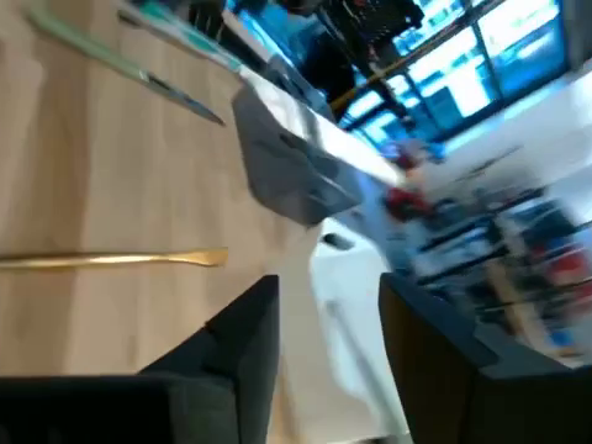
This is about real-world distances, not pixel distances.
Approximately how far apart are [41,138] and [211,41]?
138mm

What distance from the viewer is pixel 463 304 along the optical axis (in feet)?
9.732

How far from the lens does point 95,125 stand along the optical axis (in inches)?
12.21

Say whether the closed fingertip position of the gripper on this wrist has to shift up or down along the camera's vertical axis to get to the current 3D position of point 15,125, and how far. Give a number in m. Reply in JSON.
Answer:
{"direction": "up", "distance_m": 0.081}

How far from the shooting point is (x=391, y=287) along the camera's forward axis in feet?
0.306

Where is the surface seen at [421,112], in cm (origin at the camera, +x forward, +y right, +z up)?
(439.7, 138.0, 120.4)

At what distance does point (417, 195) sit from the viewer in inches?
176.89

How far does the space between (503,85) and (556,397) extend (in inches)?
190.12

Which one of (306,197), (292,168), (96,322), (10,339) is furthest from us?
(306,197)

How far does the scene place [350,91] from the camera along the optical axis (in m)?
2.719

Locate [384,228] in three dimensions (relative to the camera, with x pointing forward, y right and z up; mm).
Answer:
(3935, 868, -66)

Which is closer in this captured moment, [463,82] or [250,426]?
[250,426]

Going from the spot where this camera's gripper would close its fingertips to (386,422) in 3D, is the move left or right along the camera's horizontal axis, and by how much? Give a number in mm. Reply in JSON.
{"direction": "right", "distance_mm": 56}

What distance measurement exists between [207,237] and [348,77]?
2583mm

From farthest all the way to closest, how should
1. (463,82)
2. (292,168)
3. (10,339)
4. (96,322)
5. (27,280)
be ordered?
(463,82)
(292,168)
(96,322)
(27,280)
(10,339)

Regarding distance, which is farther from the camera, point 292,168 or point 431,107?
point 431,107

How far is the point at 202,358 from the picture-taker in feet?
0.201

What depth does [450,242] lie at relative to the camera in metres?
3.792

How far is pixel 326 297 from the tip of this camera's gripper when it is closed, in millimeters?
379

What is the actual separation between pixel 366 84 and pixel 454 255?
196.6 cm

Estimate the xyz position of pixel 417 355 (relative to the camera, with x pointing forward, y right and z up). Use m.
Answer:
(0.079, 0.024, -0.027)

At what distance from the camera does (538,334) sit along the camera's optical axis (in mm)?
2928

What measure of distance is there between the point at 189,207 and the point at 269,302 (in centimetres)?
29.0

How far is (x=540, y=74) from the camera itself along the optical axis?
4.015 m

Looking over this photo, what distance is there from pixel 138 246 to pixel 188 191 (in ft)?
0.302

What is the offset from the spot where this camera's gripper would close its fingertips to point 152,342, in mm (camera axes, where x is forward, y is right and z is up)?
(153, -105, -61)

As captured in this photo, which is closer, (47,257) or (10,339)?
(10,339)
